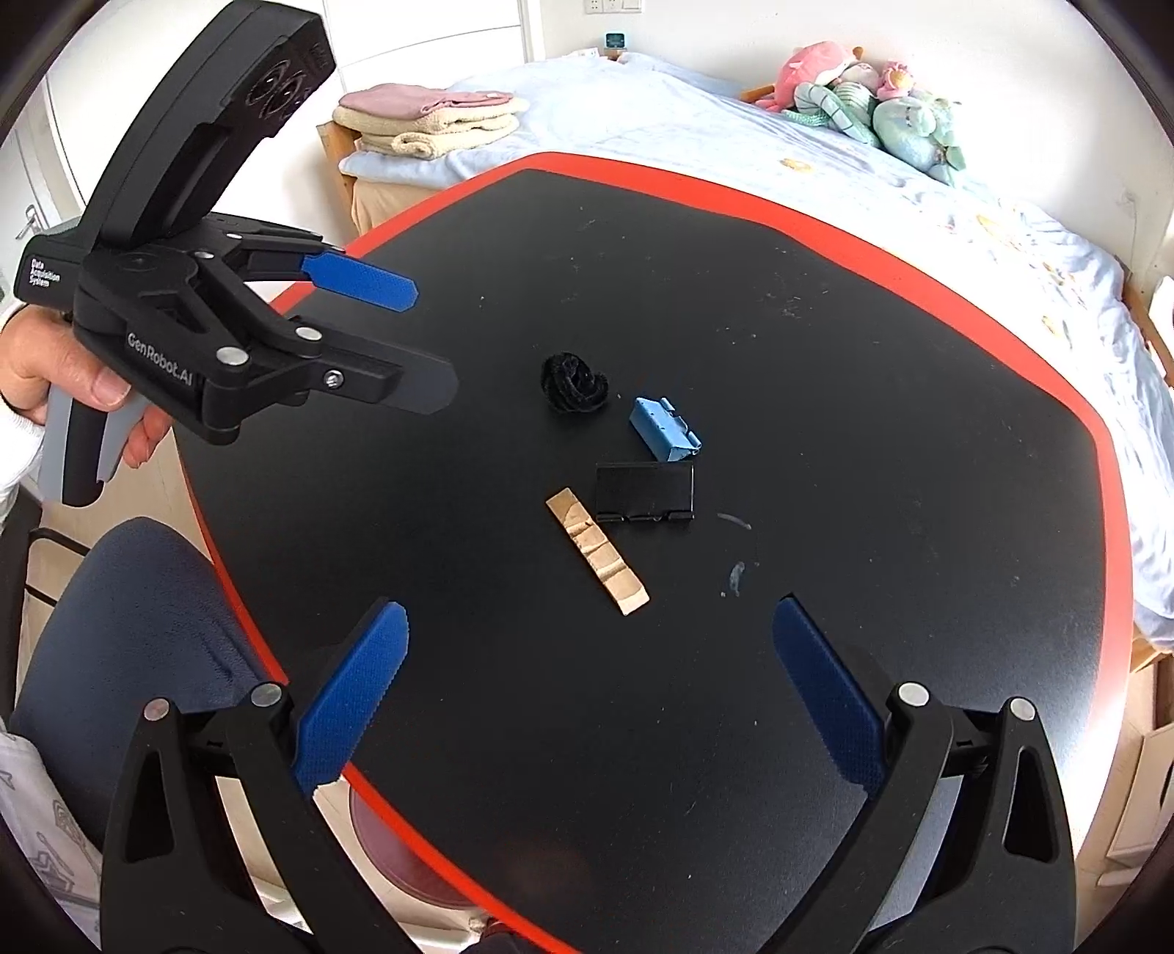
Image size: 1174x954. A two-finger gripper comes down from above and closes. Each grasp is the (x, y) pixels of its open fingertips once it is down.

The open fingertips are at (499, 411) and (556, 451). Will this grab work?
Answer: No

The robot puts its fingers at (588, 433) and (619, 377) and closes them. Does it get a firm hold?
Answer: No

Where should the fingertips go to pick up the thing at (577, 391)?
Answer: [[521, 412], [628, 373]]

